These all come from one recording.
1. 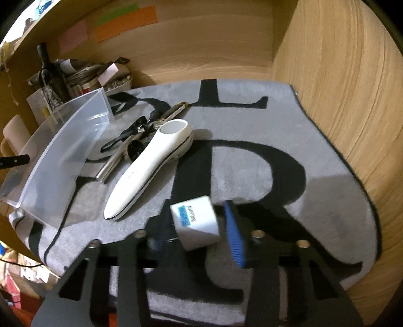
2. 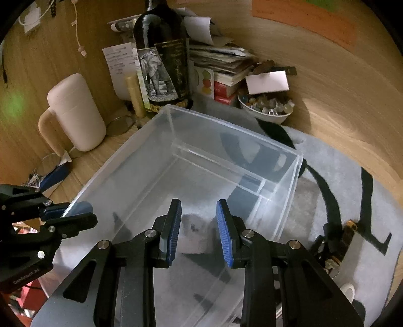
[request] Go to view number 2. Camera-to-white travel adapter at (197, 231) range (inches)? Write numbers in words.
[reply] six inches
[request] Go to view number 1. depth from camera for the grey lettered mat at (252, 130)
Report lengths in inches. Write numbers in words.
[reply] nine inches
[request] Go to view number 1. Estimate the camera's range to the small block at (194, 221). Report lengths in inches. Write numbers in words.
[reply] four inches
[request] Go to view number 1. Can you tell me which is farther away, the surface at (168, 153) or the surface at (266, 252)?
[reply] the surface at (168, 153)
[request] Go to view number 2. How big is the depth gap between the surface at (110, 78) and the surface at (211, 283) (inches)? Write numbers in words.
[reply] six inches
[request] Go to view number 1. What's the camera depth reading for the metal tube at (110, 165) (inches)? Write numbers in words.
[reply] seven inches
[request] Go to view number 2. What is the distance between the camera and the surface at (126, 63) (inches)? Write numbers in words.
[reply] ten inches
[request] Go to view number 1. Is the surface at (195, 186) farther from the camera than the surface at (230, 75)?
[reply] no
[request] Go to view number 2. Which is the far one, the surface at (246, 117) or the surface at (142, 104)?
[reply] the surface at (142, 104)
